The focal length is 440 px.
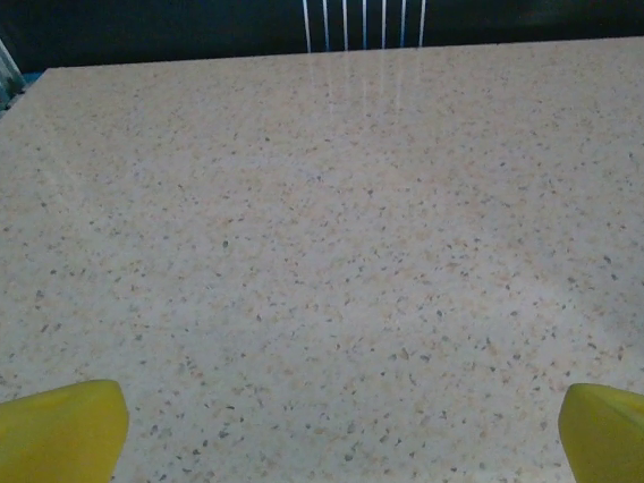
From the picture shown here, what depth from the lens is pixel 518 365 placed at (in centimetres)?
19.5

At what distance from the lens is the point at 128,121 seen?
36.3cm

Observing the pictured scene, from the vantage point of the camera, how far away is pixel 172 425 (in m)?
0.19

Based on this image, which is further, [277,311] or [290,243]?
[290,243]

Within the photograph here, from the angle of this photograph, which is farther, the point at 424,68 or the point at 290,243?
the point at 424,68

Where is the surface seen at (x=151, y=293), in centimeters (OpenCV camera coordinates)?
(-9.2, 2.8, 24.0)

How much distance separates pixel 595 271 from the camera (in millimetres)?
226

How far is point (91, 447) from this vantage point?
84mm

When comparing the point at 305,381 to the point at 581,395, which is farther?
the point at 305,381

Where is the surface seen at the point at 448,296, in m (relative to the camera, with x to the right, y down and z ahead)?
(0.065, 0.028, 0.223)

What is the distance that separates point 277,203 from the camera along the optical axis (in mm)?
282

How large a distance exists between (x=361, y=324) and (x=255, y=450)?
2.91 inches

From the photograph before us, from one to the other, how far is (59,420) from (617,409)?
0.313 ft

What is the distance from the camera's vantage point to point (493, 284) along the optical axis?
22.6 centimetres

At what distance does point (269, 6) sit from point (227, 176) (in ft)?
0.69

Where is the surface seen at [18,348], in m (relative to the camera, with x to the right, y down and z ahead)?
(-0.152, 0.054, 0.223)

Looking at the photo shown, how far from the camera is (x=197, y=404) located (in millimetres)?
195

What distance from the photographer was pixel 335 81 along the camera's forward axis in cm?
38.3

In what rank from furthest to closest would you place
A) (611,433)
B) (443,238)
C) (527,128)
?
(527,128), (443,238), (611,433)

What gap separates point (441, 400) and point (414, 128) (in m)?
0.21

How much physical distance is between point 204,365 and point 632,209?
25.6 centimetres

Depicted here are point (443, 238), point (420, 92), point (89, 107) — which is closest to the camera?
point (443, 238)

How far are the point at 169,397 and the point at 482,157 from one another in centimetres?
24.0
